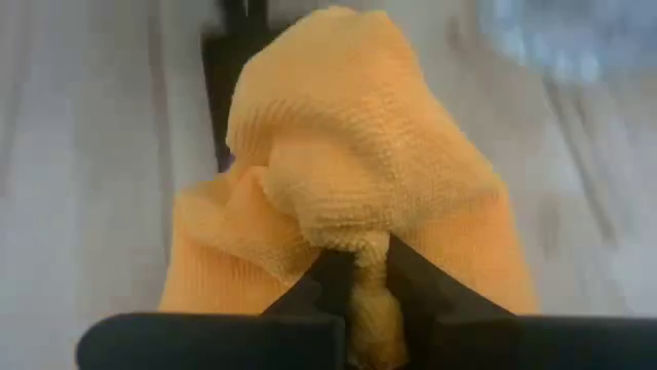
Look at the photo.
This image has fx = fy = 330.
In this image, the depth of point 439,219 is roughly 9.8cm.
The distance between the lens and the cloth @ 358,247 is 8.8cm.
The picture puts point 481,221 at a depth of 10.2cm.
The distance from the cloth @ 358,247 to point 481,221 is 4.1cm.
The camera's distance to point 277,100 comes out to 8.9cm.
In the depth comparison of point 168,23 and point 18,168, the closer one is point 18,168.
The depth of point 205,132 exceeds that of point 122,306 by 2.5cm.
